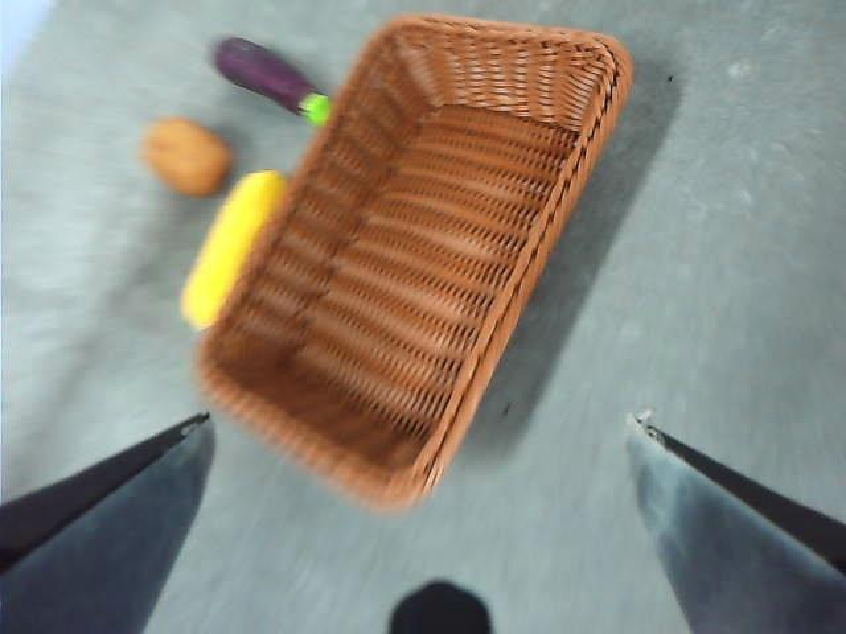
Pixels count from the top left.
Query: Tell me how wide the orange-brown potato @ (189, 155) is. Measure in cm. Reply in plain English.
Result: The width across the orange-brown potato @ (189, 155) works out to 7.3 cm.
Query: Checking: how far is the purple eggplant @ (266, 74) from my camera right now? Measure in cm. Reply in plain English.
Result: In camera coordinates, the purple eggplant @ (266, 74) has a depth of 49.0 cm.
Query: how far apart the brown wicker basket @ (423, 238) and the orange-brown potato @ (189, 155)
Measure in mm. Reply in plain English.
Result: The distance of the brown wicker basket @ (423, 238) from the orange-brown potato @ (189, 155) is about 212 mm.
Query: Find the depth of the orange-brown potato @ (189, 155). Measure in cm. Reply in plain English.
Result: In camera coordinates, the orange-brown potato @ (189, 155) has a depth of 47.9 cm.
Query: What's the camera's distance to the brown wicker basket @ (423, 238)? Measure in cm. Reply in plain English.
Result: The brown wicker basket @ (423, 238) has a depth from the camera of 41.5 cm.
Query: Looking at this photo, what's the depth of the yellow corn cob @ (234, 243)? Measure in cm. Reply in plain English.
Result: In camera coordinates, the yellow corn cob @ (234, 243) has a depth of 43.8 cm.
